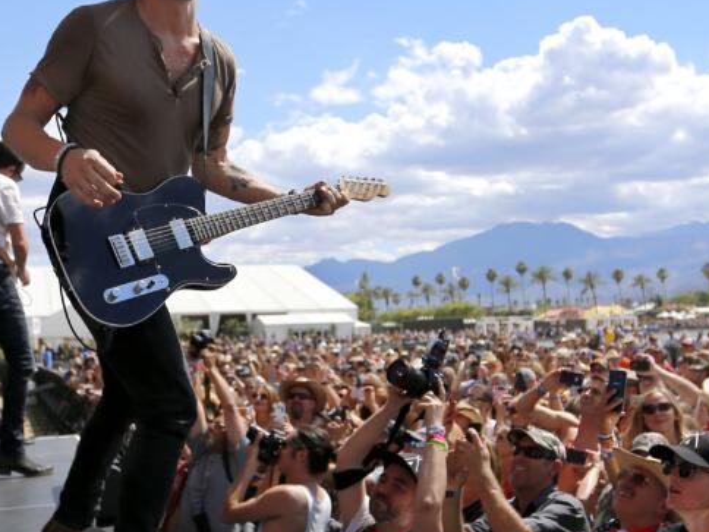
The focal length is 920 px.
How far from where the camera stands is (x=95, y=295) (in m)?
2.32

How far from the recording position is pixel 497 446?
5568 mm

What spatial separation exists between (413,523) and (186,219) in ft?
5.15

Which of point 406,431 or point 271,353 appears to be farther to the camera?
point 271,353

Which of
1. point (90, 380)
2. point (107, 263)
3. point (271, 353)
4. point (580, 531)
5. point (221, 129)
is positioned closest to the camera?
point (107, 263)

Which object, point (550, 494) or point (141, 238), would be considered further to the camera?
point (550, 494)

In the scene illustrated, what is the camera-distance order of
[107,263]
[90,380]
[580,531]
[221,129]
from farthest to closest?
[90,380]
[580,531]
[221,129]
[107,263]

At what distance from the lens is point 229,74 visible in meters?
2.75

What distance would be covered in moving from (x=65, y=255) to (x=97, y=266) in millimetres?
85

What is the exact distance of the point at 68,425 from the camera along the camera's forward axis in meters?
14.6

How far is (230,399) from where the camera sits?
5111 millimetres

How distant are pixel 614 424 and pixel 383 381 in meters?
4.05

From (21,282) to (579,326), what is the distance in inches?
1980

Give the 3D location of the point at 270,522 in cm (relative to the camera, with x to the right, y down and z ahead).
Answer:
(-39, 118, 415)

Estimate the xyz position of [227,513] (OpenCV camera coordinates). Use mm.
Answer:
(-628, 1227, 4465)

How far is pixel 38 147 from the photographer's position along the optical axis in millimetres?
2337

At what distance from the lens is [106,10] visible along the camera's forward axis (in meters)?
2.47

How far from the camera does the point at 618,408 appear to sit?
6083 mm

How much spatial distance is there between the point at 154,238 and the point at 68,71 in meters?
0.48

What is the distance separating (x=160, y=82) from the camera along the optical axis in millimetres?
2497

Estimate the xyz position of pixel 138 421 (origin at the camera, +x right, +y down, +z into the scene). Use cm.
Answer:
(-59, 42, 247)

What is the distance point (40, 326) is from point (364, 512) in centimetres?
3901

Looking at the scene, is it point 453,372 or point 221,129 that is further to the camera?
point 453,372
